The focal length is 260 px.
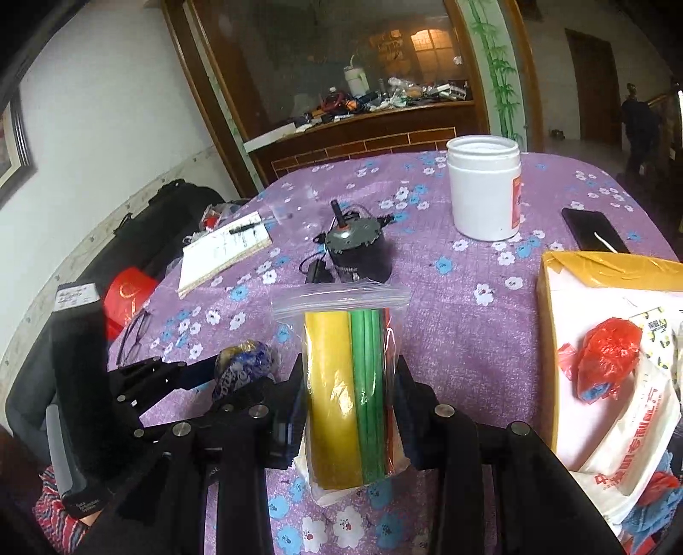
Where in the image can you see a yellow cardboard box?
(597, 265)

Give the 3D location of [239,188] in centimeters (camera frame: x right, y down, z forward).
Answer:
(-73.5, -70.6, 157.3)

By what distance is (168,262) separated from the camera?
1.040 meters

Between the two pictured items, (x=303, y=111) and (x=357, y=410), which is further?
(x=303, y=111)

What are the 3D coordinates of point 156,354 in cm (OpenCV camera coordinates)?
(-27.5, 8.7, 29.5)

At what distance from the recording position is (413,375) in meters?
0.182

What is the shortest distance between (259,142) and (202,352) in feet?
4.355

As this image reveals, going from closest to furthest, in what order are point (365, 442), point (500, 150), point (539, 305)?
point (365, 442) < point (539, 305) < point (500, 150)

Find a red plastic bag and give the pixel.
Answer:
[606, 354]

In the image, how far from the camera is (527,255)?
0.230 metres

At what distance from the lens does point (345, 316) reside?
0.110m

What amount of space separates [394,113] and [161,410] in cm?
118.5

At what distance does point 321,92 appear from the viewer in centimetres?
110.4

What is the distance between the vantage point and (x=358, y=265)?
0.807 ft

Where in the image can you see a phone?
[593, 231]

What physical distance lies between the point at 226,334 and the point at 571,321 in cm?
34.8

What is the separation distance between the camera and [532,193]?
316mm

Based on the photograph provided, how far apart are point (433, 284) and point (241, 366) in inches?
7.21

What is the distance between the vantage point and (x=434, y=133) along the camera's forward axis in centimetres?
91.2

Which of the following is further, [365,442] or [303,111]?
[303,111]
